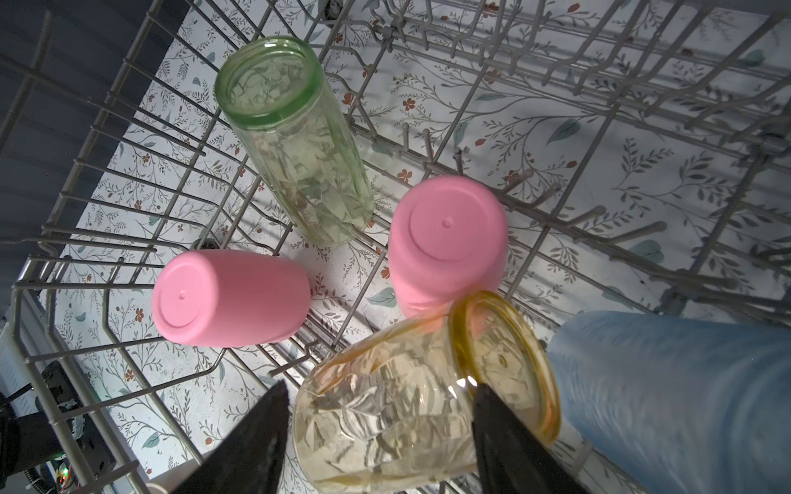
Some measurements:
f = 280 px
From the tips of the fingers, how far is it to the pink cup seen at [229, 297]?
13.7 centimeters.

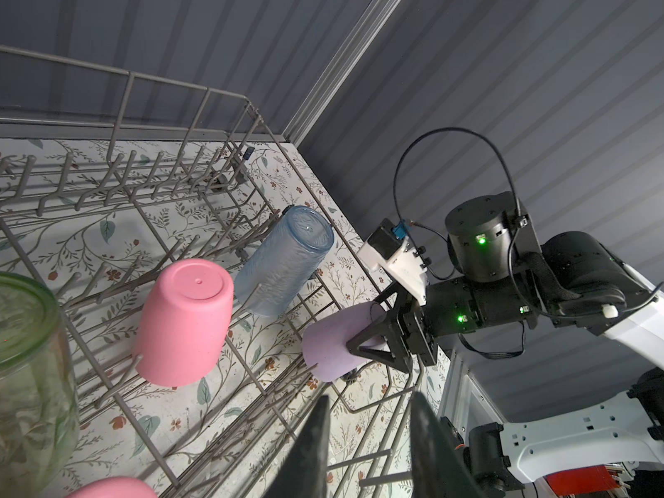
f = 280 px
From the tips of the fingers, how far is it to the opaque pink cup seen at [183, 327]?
21.3 centimeters.

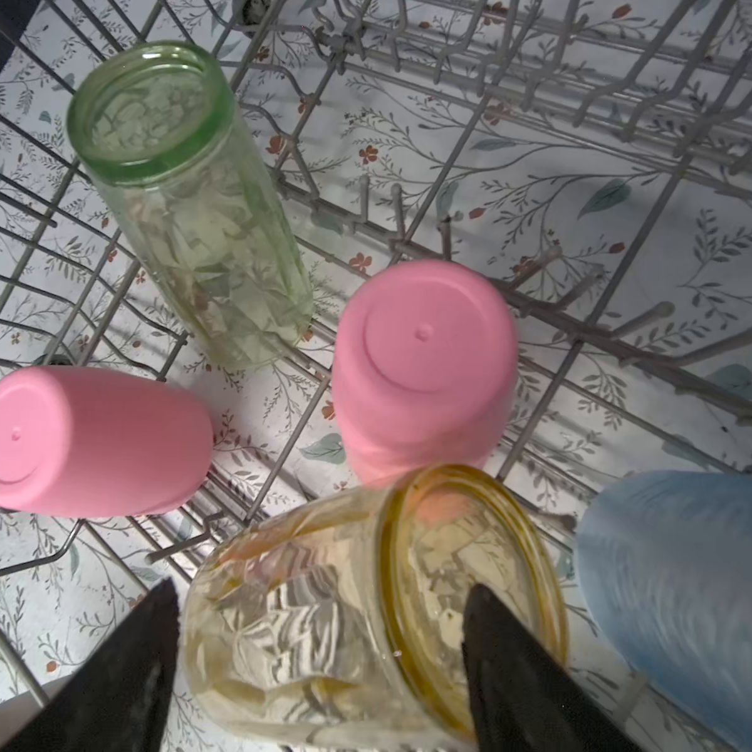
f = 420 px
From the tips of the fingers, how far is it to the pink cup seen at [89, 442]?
13.6 centimeters.

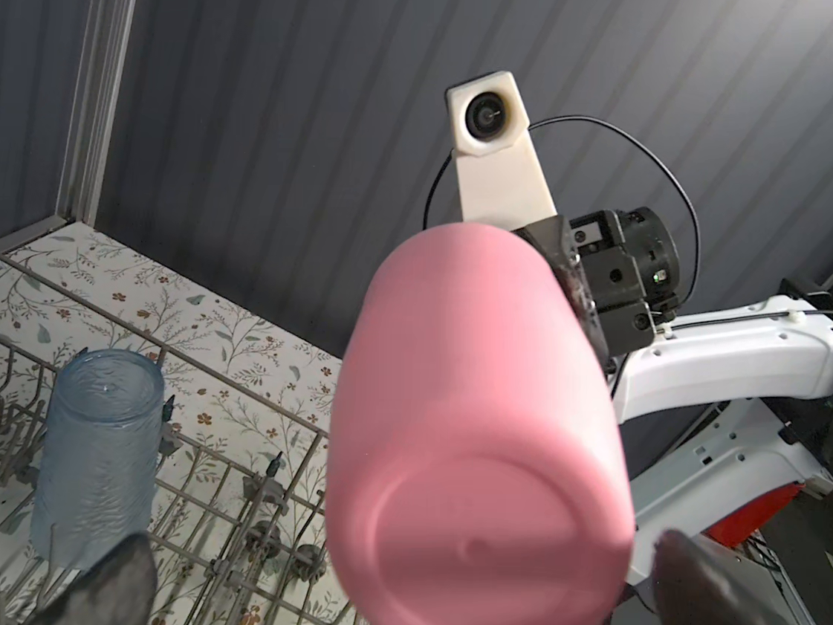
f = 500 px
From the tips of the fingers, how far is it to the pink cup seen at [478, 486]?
2.1 centimeters.

